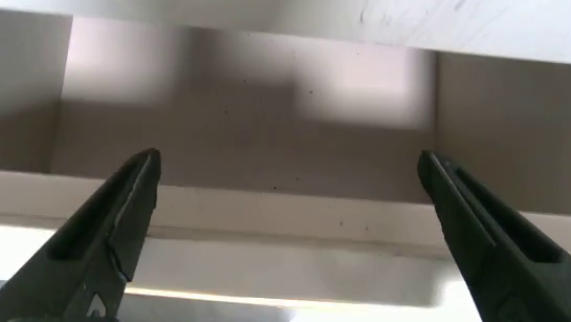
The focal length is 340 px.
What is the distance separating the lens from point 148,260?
11.6 cm

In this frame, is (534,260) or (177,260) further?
(177,260)

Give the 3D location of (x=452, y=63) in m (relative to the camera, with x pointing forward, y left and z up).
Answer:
(0.274, -0.129, 0.076)

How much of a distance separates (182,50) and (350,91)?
0.14 metres

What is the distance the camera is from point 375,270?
4.85 inches

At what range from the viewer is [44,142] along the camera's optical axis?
24.4 cm

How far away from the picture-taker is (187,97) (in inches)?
10.60

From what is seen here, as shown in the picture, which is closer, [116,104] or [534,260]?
[534,260]

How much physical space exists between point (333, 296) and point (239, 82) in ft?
0.64

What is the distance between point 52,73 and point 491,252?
289 mm

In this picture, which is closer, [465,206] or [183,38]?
[465,206]

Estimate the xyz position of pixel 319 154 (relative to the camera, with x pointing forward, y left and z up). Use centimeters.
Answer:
(27.5, -2.6, 0.5)

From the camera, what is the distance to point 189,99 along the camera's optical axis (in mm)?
269

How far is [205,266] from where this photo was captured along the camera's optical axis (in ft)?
0.39

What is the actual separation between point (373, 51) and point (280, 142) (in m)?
0.11

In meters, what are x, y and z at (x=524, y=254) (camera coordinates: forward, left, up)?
(0.086, -0.058, -0.023)

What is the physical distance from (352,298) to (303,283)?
19 millimetres

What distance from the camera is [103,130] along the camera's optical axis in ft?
0.86

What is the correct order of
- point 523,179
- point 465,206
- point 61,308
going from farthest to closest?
point 523,179 → point 465,206 → point 61,308

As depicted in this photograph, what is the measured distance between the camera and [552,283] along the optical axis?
7.4 cm

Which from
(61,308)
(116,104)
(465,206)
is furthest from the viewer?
(116,104)

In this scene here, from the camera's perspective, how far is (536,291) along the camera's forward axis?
7.4cm

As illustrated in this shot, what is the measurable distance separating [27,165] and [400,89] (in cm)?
28.4
